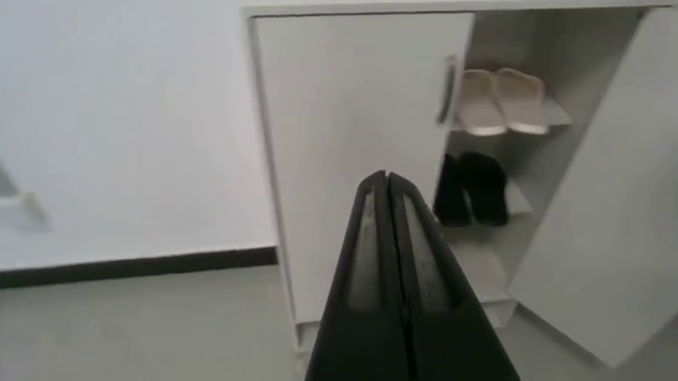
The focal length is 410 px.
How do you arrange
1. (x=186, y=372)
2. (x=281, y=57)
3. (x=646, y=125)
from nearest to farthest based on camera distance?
(x=281, y=57) → (x=646, y=125) → (x=186, y=372)

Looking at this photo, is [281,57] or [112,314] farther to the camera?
[112,314]

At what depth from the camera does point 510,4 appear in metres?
0.411

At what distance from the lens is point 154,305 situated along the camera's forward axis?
94.7cm

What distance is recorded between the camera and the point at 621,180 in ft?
1.824

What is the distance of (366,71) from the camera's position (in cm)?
43.9

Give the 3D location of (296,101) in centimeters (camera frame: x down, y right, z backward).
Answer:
(-9.7, -4.6, -44.8)

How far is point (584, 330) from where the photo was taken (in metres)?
0.713

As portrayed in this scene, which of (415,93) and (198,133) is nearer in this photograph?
(415,93)

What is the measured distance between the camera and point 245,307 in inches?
37.18

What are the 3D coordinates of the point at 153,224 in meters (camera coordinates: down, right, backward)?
(0.074, -0.405, -0.901)

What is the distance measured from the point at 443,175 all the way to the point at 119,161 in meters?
0.616

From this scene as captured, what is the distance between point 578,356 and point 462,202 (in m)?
0.488

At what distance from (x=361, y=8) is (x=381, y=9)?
0.020 metres

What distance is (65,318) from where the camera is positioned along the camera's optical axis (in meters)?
0.927

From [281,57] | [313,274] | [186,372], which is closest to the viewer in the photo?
[281,57]

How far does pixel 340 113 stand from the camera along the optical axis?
468mm

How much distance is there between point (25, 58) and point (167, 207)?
1.152 feet

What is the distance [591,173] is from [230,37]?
58.7cm

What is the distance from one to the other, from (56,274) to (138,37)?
641 mm

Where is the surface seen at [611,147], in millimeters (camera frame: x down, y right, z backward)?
(-60, 376, -547)

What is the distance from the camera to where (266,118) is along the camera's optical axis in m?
0.454
